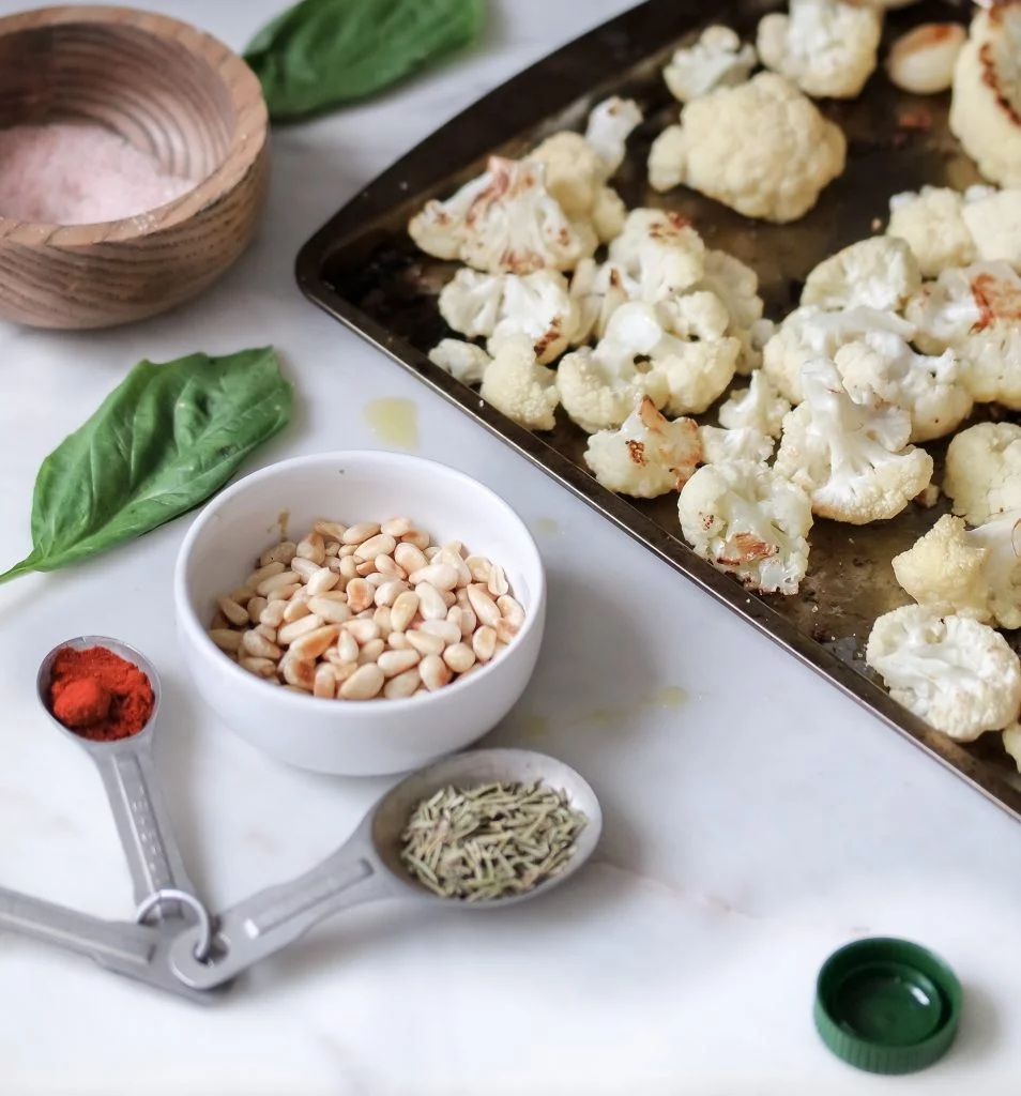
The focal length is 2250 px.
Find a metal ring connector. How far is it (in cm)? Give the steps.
Pixel: (192, 906)
Opposite edges: (150, 895), (212, 938)
Apparent size = √((212 - 150)² + (938 - 895)²) = 75 px
Physical size ≈ 1.5 cm
Distance = focal length · physical size / apparent size = 2250 · 1.5 / 75 = 45.0 cm
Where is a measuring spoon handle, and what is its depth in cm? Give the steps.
Pixel: (284, 914)
Opposite edges: (177, 973), (378, 862)
Apparent size = √((378 - 177)² + (973 - 862)²) = 230 px
Physical size ≈ 4.5 cm
Distance = focal length · physical size / apparent size = 2250 · 4.5 / 230 = 44.0 cm
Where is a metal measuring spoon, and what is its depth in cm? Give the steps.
Pixel: (377, 865)
Opposite edges: (170, 963), (570, 770)
Apparent size = √((570 - 170)² + (963 - 770)²) = 444 px
Physical size ≈ 8.8 cm
Distance = focal length · physical size / apparent size = 2250 · 8.8 / 444 = 44.6 cm
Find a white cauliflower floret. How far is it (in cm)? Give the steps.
Pixel: (751, 149)
Opposite edges: (653, 147), (846, 151)
Apparent size = √((846 - 653)² + (151 - 147)²) = 193 px
Physical size ≈ 5.4 cm
Distance = focal length · physical size / apparent size = 2250 · 5.4 / 193 = 63.0 cm
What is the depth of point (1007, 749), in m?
0.487
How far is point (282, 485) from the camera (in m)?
0.502
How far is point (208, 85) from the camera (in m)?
0.597
